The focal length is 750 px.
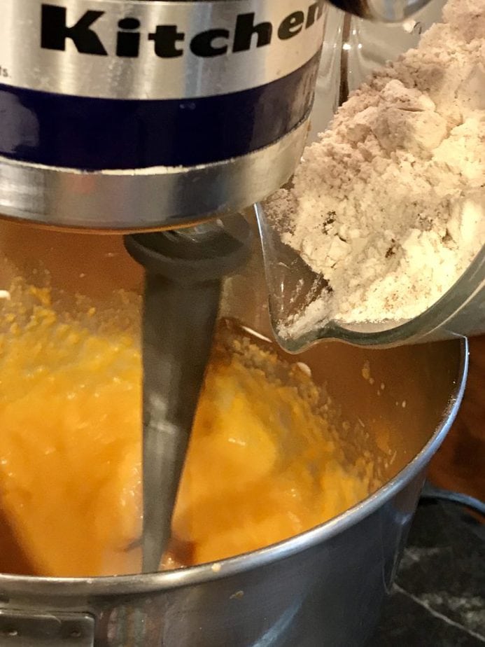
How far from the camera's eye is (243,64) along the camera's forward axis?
0.92ft

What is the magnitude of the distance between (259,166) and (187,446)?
0.33 metres

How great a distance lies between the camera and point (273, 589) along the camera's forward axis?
0.40 metres

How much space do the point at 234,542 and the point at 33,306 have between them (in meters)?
0.36

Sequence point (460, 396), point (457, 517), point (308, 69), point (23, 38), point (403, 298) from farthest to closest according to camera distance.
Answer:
point (457, 517), point (460, 396), point (403, 298), point (308, 69), point (23, 38)

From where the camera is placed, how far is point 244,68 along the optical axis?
0.28 m

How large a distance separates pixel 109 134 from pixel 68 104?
0.02 m

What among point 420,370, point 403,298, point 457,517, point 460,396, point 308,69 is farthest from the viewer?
point 457,517

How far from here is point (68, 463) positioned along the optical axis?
2.91 ft

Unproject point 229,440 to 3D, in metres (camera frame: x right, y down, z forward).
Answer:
(-0.02, 0.14, 0.90)

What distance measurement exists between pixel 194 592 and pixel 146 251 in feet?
0.57

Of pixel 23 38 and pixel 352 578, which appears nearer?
pixel 23 38

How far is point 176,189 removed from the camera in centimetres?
29

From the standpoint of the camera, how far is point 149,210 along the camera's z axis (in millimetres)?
292

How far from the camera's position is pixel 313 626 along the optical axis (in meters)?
0.46

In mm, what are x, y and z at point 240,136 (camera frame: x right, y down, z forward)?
(-1, -74, 297)

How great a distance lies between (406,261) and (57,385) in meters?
0.61

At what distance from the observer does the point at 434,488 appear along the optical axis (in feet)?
2.45

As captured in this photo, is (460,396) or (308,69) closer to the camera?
(308,69)

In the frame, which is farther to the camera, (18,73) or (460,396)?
(460,396)

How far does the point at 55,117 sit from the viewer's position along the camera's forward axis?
0.27m

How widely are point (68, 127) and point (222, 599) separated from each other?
0.81ft

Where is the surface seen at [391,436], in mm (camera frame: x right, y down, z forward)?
(140, 106, 702)
